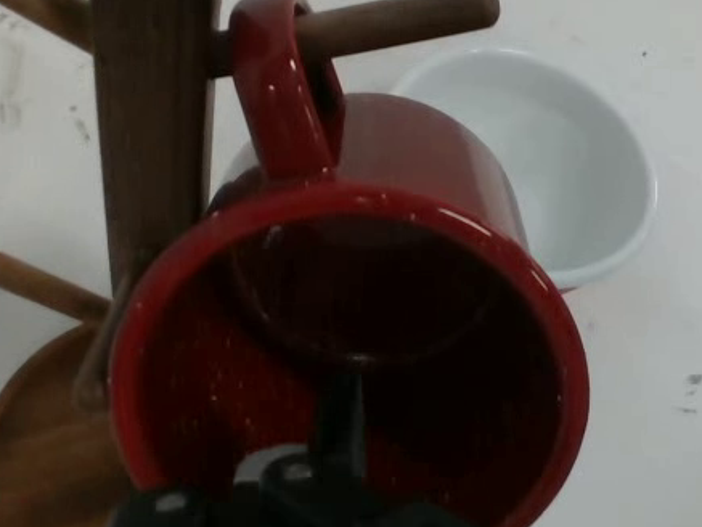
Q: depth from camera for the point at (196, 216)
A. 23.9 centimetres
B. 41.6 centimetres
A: A
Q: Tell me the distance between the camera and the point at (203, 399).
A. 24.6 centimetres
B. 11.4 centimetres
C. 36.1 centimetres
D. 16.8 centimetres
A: A
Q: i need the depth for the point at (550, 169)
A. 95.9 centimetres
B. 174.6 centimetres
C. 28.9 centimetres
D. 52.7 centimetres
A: D
